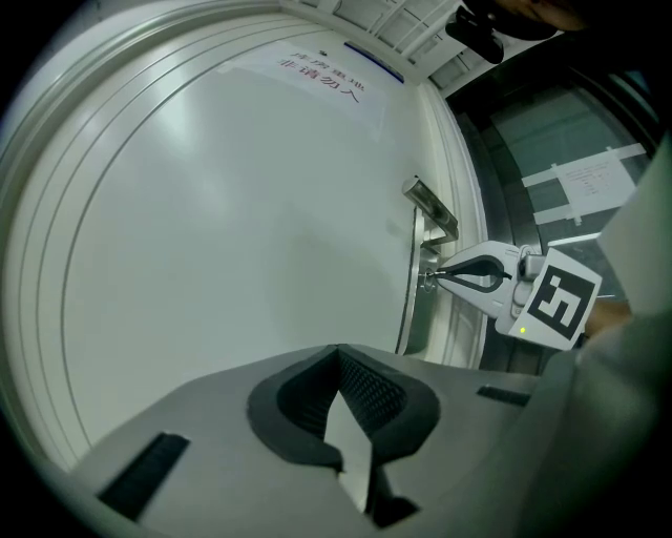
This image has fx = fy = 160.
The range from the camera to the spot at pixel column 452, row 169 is 31.4 cm.
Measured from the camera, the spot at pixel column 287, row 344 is 14.3 cm away.
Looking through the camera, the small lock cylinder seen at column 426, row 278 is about 23.5 cm away.
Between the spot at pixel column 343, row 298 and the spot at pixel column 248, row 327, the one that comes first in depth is the spot at pixel column 248, row 327.
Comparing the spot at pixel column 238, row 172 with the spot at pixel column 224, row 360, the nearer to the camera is the spot at pixel column 224, row 360.
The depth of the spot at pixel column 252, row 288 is 13.5 cm.
